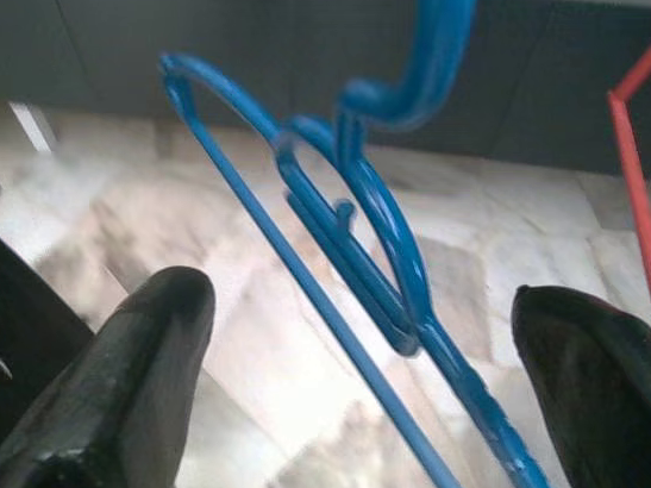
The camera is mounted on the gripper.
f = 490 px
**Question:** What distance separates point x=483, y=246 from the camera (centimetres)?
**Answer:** ~110.4 cm

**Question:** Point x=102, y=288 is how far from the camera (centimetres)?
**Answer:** ~98.0 cm

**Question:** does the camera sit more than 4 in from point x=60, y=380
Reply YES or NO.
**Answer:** NO

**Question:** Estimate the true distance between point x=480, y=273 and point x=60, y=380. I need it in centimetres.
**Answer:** ~106.3 cm

